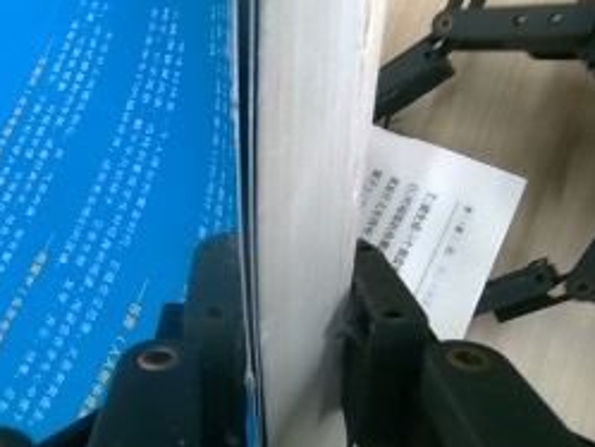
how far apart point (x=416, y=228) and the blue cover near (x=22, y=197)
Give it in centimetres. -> 15.8 centimeters
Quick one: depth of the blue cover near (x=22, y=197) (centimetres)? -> Around 20.6 centimeters.
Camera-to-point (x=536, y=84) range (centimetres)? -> Depth: 24.9 centimeters.
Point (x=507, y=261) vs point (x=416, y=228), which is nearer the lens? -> Should be point (x=416, y=228).
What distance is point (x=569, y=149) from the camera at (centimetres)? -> Estimated at 24.3 centimeters.
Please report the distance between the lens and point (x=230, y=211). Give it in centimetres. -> It's roughly 21.4 centimeters from the lens.
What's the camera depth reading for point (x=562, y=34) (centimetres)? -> Around 17.7 centimeters.
